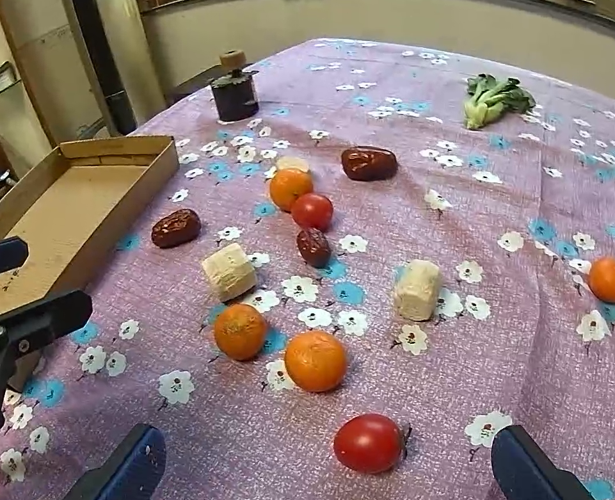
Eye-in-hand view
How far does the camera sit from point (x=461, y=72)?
roughly 0.572 m
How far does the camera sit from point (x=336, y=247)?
roughly 0.298 m
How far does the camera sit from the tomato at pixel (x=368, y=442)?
roughly 0.163 m
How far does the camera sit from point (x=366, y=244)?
roughly 0.295 m
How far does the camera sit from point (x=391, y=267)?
roughly 0.273 m
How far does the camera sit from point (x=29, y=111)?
roughly 1.619 m
